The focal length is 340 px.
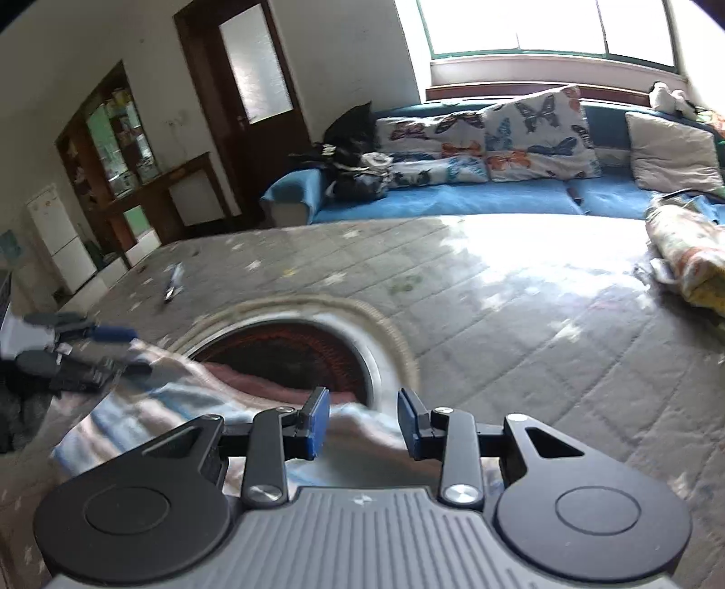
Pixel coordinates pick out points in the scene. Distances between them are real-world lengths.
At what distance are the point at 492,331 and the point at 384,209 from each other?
1.205 metres

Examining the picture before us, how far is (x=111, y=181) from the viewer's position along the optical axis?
139.45 inches

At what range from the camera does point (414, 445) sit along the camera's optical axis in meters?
0.097

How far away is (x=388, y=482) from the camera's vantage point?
6.44 inches

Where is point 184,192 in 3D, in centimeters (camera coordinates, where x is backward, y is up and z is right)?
(-266.6, 112.8, -164.1)

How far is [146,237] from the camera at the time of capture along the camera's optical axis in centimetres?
378.7

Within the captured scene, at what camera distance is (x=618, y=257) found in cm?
28.3

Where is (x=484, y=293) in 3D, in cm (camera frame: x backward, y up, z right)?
(-29.5, 1.9, 11.2)

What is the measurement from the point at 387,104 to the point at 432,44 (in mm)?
904

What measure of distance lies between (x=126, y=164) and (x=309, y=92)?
2.516 meters

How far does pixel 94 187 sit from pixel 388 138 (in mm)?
4206

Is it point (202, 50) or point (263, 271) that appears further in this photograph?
point (202, 50)

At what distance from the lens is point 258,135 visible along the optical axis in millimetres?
2307

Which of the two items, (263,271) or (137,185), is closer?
(263,271)

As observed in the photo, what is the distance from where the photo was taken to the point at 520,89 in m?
1.575

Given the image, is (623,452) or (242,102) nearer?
(623,452)

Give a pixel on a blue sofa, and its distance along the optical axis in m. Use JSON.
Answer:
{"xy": [453, 200], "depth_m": 1.305}

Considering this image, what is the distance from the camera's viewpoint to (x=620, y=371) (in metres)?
0.188
